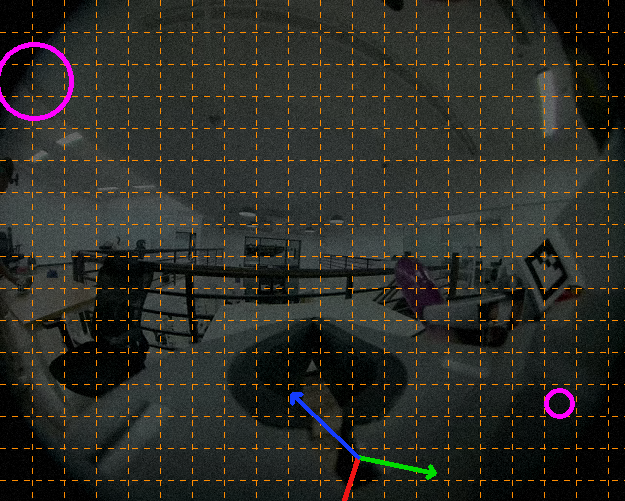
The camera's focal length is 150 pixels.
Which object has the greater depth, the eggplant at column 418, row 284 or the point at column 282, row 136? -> point at column 282, row 136
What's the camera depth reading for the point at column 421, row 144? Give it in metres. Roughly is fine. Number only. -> 2.5
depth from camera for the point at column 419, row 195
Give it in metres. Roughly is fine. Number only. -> 3.8
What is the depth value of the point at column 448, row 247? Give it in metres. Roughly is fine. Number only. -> 4.4
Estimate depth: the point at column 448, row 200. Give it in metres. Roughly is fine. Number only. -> 3.2
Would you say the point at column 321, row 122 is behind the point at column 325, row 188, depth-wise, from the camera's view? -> no
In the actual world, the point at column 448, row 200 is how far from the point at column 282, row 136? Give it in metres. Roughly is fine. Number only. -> 4.6
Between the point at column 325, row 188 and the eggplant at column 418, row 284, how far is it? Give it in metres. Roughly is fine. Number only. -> 5.5
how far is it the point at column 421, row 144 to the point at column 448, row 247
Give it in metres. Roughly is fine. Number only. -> 4.0
